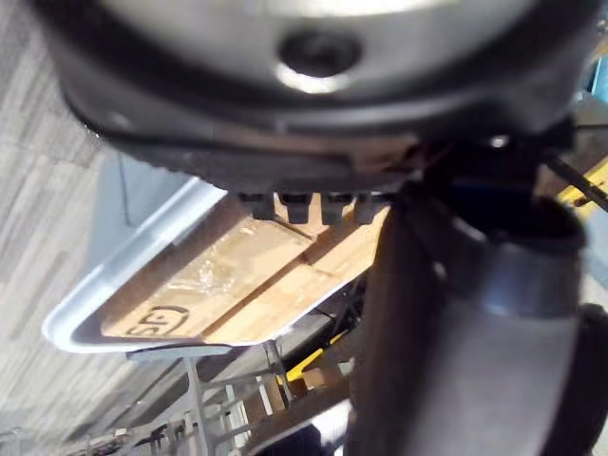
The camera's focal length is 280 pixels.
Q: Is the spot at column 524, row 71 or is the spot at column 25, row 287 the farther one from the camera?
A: the spot at column 25, row 287
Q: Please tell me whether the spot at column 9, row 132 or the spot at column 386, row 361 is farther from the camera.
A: the spot at column 9, row 132
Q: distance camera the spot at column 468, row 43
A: approx. 0.042 meters
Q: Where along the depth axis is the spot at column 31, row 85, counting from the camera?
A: approx. 0.570 meters
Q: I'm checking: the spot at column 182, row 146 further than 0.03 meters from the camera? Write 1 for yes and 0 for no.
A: 1
